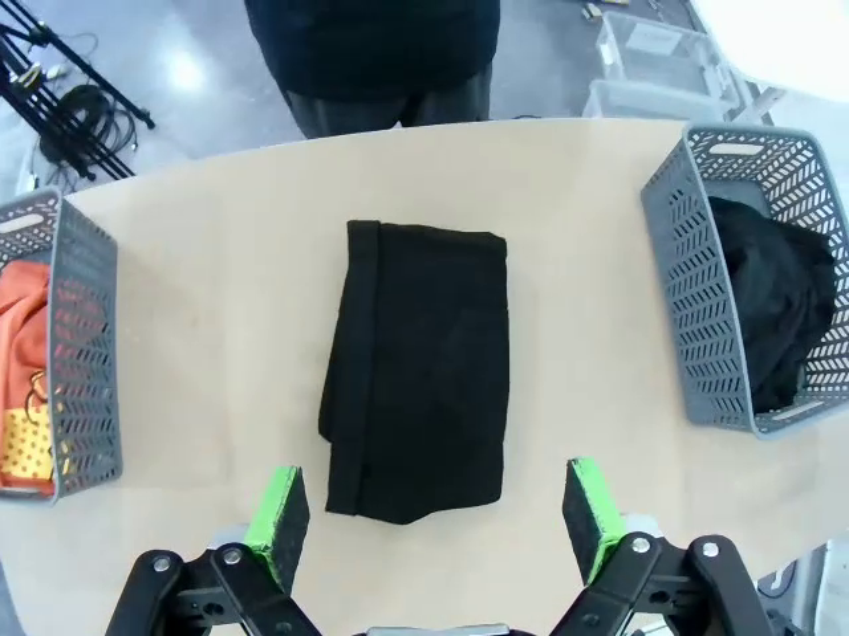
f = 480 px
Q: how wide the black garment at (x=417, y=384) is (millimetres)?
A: Close to 163 millimetres.
